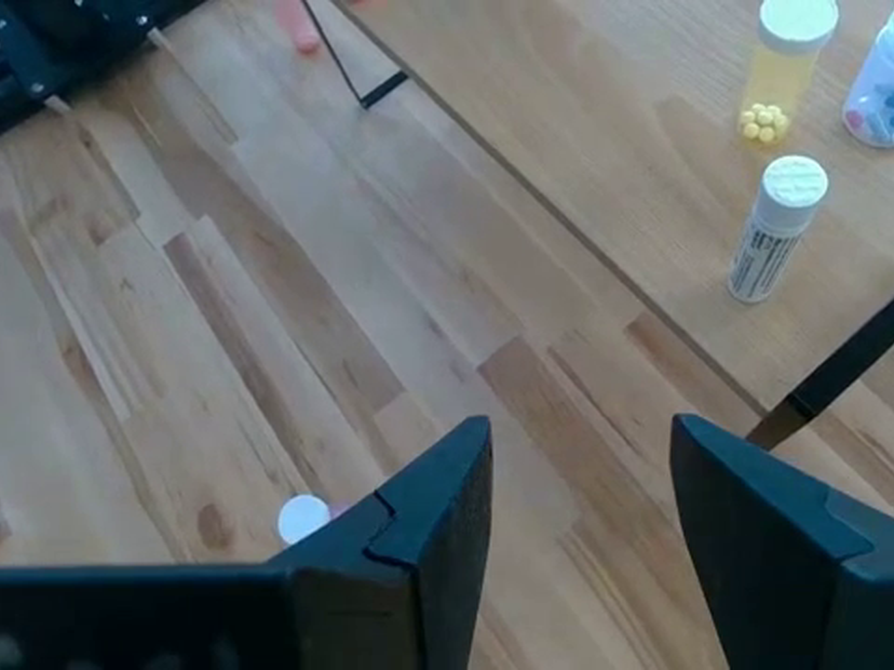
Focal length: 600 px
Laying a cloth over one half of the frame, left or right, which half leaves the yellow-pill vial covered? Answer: right
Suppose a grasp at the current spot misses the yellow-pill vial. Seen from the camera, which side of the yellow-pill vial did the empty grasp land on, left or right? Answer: left
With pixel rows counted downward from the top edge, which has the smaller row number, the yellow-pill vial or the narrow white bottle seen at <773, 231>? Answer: the yellow-pill vial
